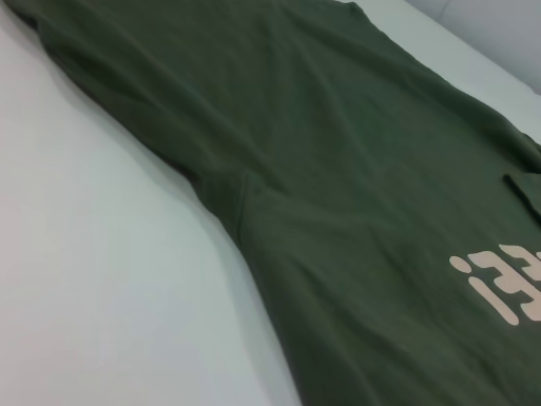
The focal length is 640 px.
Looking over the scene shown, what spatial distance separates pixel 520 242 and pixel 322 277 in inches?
8.41

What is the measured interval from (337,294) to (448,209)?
0.595 feet

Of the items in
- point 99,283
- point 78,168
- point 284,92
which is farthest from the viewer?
point 284,92

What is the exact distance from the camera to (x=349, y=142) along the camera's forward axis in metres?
0.45

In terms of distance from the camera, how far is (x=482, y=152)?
1.899ft

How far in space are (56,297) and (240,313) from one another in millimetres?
73

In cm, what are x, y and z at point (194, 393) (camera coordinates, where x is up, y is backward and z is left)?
(-6.4, -21.6, 2.6)

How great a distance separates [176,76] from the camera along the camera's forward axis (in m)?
0.41

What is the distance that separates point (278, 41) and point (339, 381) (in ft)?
1.32

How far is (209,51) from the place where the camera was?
494 mm

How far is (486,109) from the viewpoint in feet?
2.09

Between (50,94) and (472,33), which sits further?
(472,33)

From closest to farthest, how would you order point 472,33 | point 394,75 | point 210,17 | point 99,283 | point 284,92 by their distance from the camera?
point 99,283
point 284,92
point 210,17
point 394,75
point 472,33

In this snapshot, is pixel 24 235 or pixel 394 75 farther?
pixel 394 75

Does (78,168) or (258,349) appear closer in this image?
(258,349)

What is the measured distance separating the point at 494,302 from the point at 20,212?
24.9cm

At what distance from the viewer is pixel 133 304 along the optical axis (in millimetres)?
238

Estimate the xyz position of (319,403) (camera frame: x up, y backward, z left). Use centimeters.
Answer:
(-7.5, -24.1, -1.8)

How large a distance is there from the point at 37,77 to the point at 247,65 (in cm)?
19.1

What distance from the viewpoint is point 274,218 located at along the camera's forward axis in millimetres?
318

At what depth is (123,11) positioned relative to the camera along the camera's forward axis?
484mm

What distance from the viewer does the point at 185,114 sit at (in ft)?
1.24

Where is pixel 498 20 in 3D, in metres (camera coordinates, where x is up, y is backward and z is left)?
(0.296, -1.059, -0.368)
